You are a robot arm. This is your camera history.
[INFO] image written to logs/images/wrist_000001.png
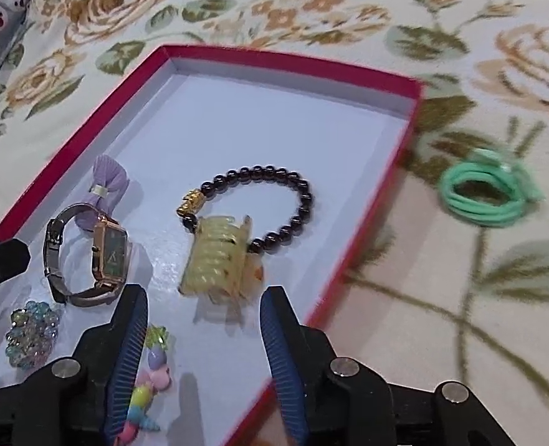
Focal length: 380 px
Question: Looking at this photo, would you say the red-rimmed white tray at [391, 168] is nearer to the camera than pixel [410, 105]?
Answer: yep

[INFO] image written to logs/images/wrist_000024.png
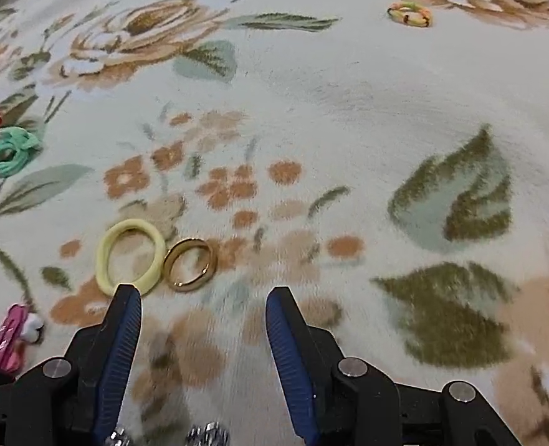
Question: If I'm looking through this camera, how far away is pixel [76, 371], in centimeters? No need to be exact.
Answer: approximately 7 cm

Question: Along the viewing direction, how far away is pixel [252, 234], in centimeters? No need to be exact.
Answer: approximately 16 cm

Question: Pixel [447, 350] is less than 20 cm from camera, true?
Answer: yep

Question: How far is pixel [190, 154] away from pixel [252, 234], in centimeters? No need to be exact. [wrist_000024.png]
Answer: approximately 6 cm

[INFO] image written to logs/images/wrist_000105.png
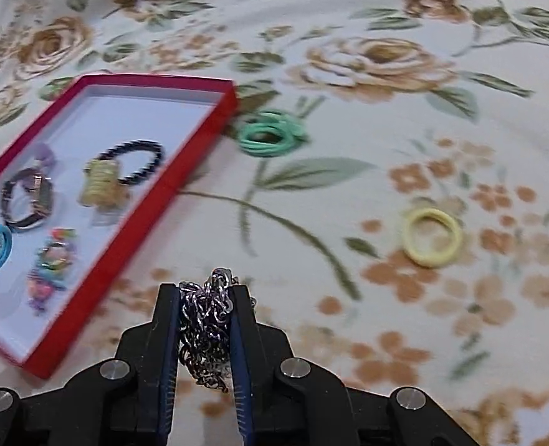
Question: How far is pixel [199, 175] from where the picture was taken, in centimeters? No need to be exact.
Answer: approximately 30 cm

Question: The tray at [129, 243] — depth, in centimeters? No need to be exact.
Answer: approximately 25 cm

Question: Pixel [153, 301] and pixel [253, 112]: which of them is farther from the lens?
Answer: pixel [253, 112]

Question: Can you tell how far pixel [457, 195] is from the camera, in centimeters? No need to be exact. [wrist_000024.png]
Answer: approximately 15 cm

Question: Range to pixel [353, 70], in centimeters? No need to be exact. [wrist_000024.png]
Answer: approximately 19 cm

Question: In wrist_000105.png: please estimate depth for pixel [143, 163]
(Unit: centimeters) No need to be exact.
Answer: approximately 31 cm

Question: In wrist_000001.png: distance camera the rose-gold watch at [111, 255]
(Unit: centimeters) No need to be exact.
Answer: approximately 20 cm

